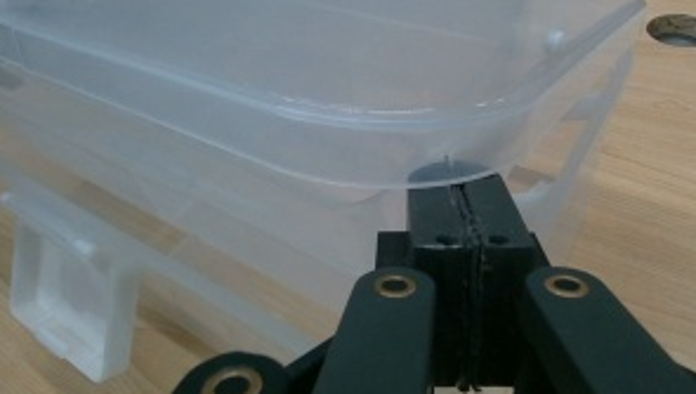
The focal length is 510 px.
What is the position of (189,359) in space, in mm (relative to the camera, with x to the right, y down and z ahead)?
(-75, 78, 262)

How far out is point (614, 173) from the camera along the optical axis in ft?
0.926

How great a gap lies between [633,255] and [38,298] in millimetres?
271

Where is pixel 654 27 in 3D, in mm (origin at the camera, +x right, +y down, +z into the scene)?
(241, -134, 372)

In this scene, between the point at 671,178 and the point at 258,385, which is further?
the point at 671,178

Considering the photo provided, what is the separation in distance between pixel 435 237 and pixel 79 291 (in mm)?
173

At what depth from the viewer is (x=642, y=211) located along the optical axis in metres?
0.261

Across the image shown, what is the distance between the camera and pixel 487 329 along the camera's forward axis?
82 millimetres

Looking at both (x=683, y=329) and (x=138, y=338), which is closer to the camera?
(x=683, y=329)

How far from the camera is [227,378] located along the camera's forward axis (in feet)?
0.204

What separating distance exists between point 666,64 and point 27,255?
0.394 m

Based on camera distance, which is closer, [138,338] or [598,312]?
[598,312]

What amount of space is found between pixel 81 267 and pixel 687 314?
0.256m

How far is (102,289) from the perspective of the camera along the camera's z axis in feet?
0.649

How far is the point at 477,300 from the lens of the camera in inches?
3.20

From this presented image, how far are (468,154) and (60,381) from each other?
245 millimetres

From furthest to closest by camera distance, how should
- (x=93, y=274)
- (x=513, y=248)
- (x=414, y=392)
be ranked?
1. (x=93, y=274)
2. (x=513, y=248)
3. (x=414, y=392)

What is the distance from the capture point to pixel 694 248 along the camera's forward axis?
240mm

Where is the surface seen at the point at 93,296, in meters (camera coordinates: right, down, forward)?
(-0.093, 0.036, 0.203)

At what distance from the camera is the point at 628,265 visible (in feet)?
0.794

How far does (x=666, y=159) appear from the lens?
0.281m

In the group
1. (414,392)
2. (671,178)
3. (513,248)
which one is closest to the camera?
(414,392)

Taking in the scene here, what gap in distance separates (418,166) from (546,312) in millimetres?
59
